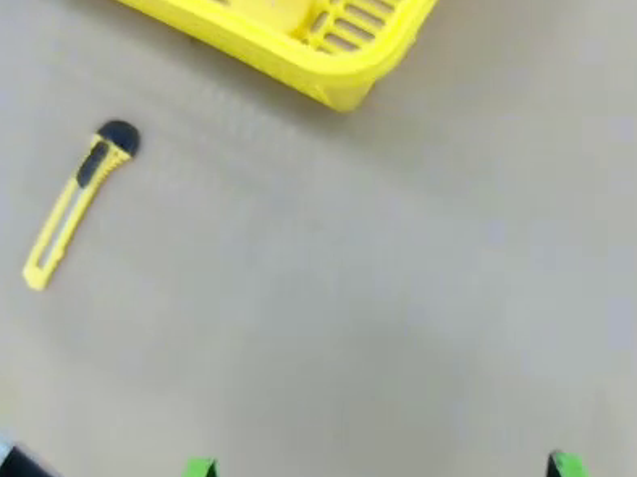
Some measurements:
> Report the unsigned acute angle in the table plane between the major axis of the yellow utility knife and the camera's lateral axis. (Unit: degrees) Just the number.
52
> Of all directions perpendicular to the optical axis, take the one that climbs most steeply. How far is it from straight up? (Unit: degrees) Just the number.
83
